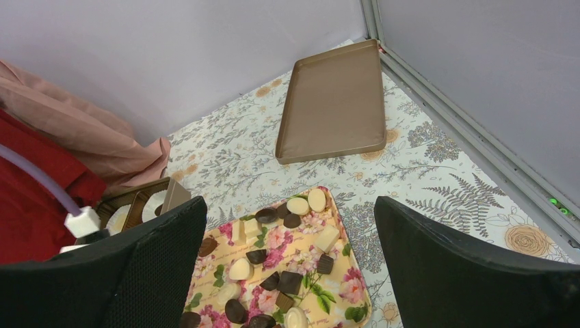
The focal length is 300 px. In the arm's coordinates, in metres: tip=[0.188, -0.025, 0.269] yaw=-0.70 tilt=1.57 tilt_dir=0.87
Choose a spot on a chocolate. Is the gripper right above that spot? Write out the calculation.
Chocolate: at (236, 313)
Where the gripper would land: (378, 319)
Offset right in the picture: about -0.182 m
Offset up in the picture: about 0.018 m
Picture right, in the arm's axes = (cos(yaw), sin(yaw)) = (cos(-0.70), sin(-0.70)) = (0.765, -0.644)
Picture up, in the arm's axes = (-sin(yaw), cos(yaw)) = (0.644, 0.765)
Move = offset right * picture right + offset up * picture up = -0.182 * (0.765, -0.644) + 0.018 * (0.644, 0.765) = (-0.128, 0.131) m
New position = tip + move = (0.188, -0.025) + (-0.128, 0.131) = (0.060, 0.106) m
Distance to move = sqrt((-0.128)^2 + 0.131^2) = 0.183 m
Lined up (within 0.02 m)? 0.183 >= 0.02, so no
